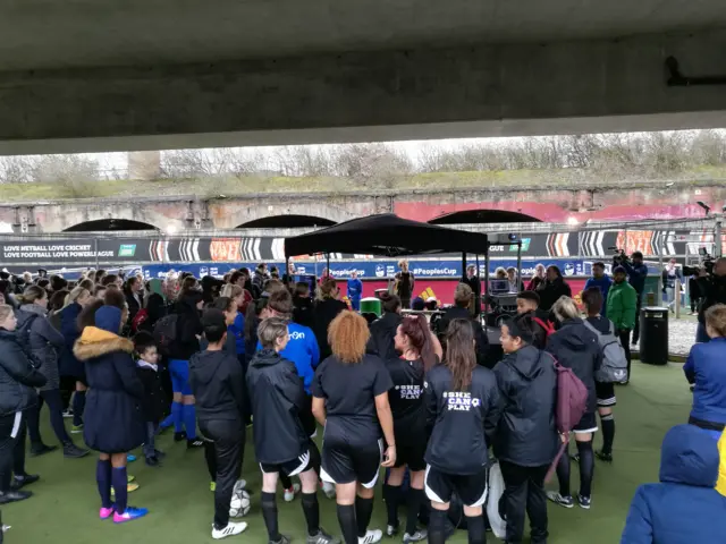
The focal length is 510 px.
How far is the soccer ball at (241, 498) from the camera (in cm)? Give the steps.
Edges: (242, 479), (238, 517)
Real span ≈ 34.9 cm
Span in pixels = sqrt((242 - 238)^2 + (517 - 479)^2) = 38 px
Distance from the camera = focal length * real span / span in pixels = 510 * 34.9 / 38 = 468.4 cm
